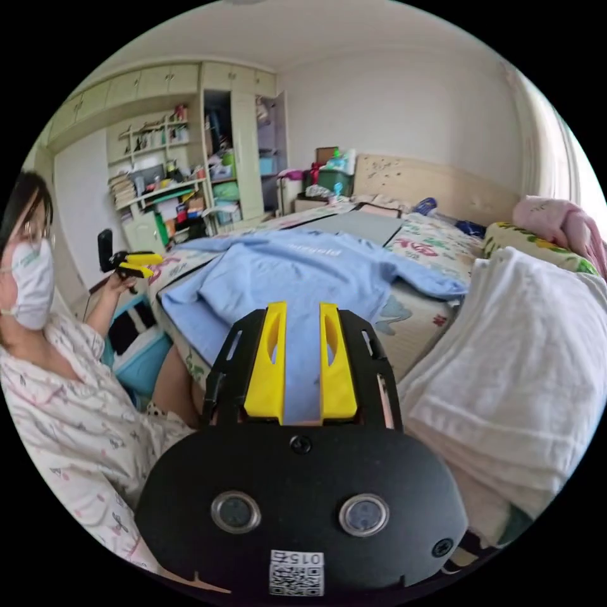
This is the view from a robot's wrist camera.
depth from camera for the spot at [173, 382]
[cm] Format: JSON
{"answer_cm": 55.2}
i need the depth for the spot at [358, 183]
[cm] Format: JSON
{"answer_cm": 228.8}
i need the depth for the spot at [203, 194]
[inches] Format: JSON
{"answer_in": 91.9}
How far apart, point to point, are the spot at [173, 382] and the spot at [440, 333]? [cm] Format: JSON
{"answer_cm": 89.6}
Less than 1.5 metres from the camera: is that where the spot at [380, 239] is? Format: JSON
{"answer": true}
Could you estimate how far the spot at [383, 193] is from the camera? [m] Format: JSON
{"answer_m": 2.133}
